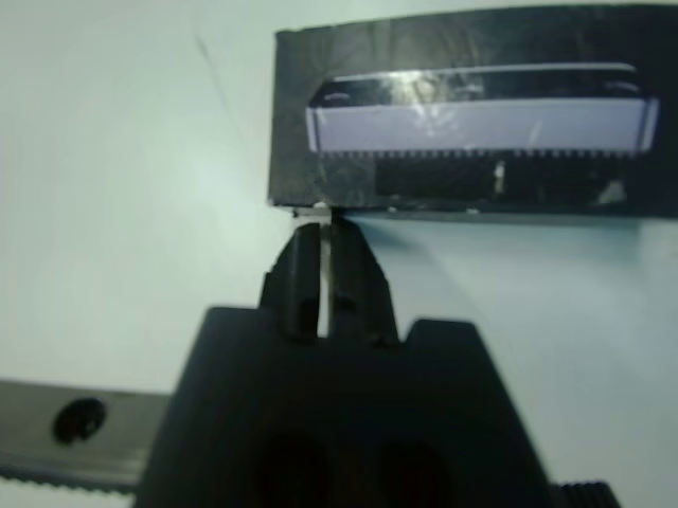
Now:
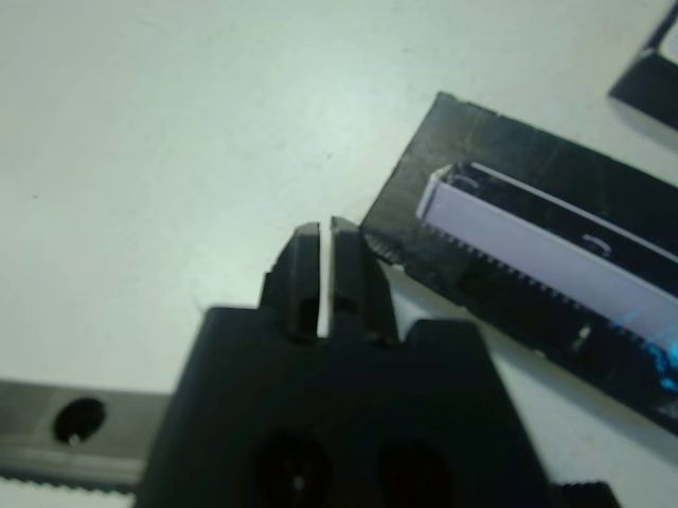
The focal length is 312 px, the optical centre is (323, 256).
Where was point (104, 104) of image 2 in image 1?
out of view
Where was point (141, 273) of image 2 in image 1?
[137, 17]
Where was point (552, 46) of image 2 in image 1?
out of view
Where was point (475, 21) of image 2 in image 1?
out of view
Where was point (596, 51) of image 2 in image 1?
out of view
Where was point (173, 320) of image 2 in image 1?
[163, 73]
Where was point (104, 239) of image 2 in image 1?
out of view
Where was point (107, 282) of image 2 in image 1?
[97, 23]
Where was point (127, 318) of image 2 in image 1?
[112, 66]
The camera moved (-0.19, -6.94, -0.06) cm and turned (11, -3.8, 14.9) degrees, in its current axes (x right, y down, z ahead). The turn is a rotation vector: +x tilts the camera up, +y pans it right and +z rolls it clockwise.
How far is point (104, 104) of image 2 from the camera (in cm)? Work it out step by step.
In image 1: out of view, so can't triangulate
Estimated depth ≈ 18.8 cm
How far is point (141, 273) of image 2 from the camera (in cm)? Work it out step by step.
In image 1: (137, 17)
Lens distortion: small
With the camera's turn undone = (137, 17) rotated by (-11, 3.8, -14.9) degrees = (140, 151)
Shift in y = 151 - 273 = -122 px
Pixels from centre = 151 - 256 = -105 px
Depth = (focal length × move down - pixels from centre × move ahead) / shift = (312 × (-6.94) - (-105) × (-0.06)) / (-122) = (-2165.28 - 6.3) / (-122) = -2171.58 / (-122) = 17.8 cm
